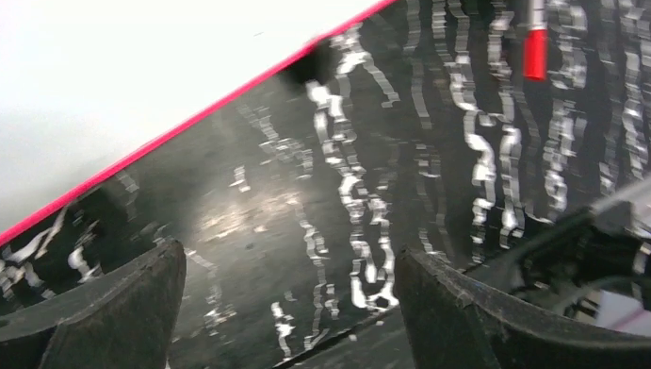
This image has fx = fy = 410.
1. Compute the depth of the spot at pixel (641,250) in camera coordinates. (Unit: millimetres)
Roughly 397 mm.
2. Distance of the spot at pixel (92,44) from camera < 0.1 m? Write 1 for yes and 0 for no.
0
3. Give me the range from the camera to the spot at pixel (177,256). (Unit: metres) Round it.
Depth: 0.14 m.
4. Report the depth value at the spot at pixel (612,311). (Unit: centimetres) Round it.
Estimated at 51 cm.
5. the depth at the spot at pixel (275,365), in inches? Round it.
About 11 in.
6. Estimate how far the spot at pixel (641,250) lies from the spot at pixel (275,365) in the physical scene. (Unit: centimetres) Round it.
It's about 36 cm.
